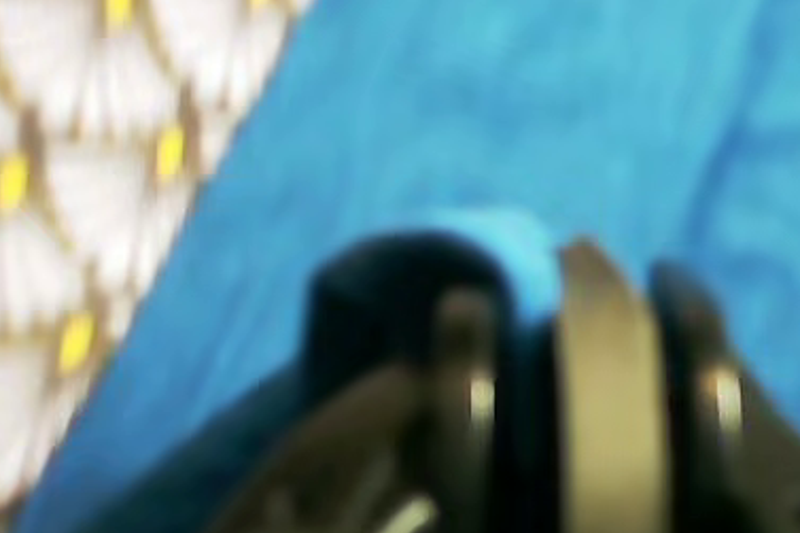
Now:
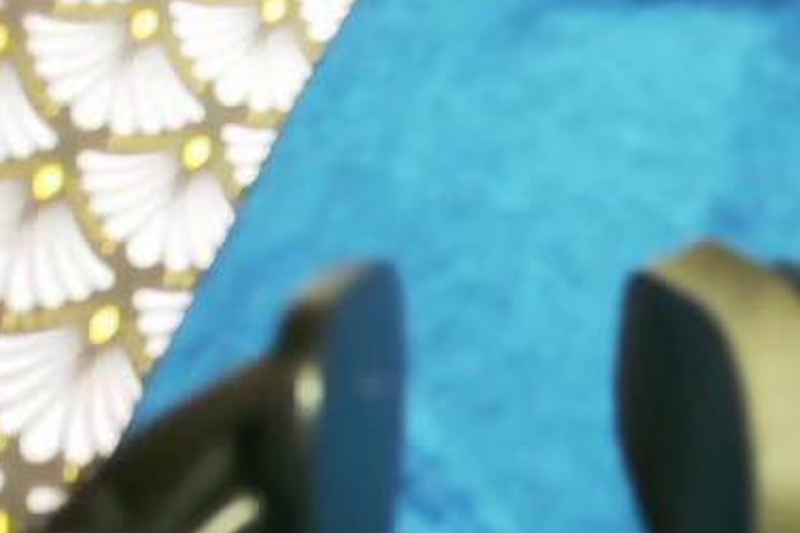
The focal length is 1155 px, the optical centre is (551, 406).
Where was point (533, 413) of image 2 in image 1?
[601, 123]
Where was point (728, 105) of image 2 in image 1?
out of view
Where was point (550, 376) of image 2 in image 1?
[618, 93]
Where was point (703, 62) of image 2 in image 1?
out of view
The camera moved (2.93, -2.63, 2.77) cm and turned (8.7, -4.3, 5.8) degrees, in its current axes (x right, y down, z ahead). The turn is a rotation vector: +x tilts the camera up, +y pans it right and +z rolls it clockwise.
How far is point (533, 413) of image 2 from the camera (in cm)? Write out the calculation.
In image 1: (601, 123)
Lens distortion: small
Without the rotation = (601, 123) rotated by (-8.7, 4.3, -5.8) degrees = (666, 295)
Disparity in x = 666 - 533 = 133 px
Pixels from centre = 666 - 551 = 115 px
Depth = (focal length · move right - pixels from centre · move ahead) / disparity = (1155 · 2.93 - 115 · 2.77) / 133 = (3384.15 - 318.55) / 133 = 3065.6 / 133 = 23.0 cm
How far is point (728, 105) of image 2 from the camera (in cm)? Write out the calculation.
In image 1: out of view, so can't triangulate
Depth ≈ 28.7 cm
